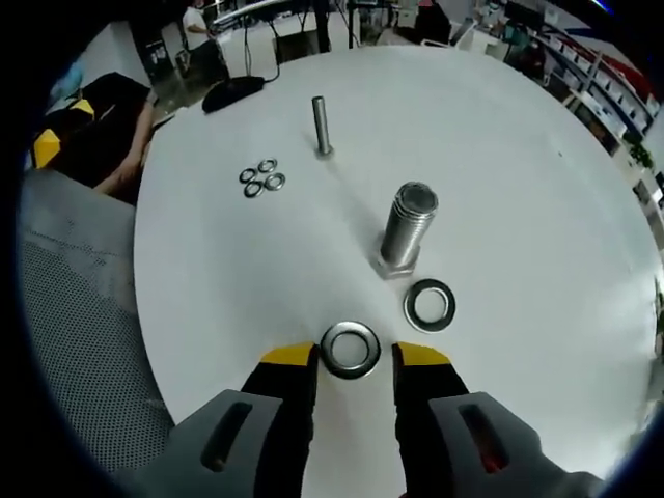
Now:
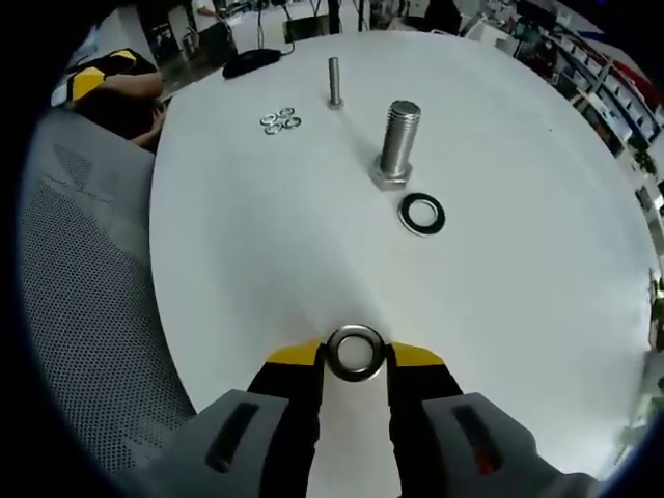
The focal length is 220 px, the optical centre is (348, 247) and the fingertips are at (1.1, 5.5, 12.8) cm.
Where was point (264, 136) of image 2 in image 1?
[243, 198]
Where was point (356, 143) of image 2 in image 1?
[351, 206]
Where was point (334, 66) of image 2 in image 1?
[319, 109]
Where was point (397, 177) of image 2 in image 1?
[403, 267]
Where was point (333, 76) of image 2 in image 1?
[319, 121]
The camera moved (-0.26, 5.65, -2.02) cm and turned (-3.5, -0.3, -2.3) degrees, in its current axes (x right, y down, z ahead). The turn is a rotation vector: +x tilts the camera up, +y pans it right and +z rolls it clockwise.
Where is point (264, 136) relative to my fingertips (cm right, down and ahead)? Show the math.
In image 1: (243, 198)
Lens distortion: too large to triangulate
Depth by eye: about 18.8 cm
Right of the camera: about -8.5 cm
Down from the camera: about -11.2 cm
From the fingertips = (right, down, depth) - fingertips = (-8.5, -11.2, 18.8) - (1.1, 5.5, 12.8) = (-9.6, -16.7, 6.0) cm
Between the fingers? no
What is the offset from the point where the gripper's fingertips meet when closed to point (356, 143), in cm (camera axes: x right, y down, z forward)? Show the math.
In image 1: (351, 206)
Lens distortion: too large to triangulate
Depth by eye: about 18.1 cm
Right of the camera: about 0.7 cm
Down from the camera: about -9.3 cm
From the fingertips = (right, down, depth) - fingertips = (0.7, -9.3, 18.1) - (1.1, 5.5, 12.8) = (-0.4, -14.8, 5.3) cm
Between the fingers? no
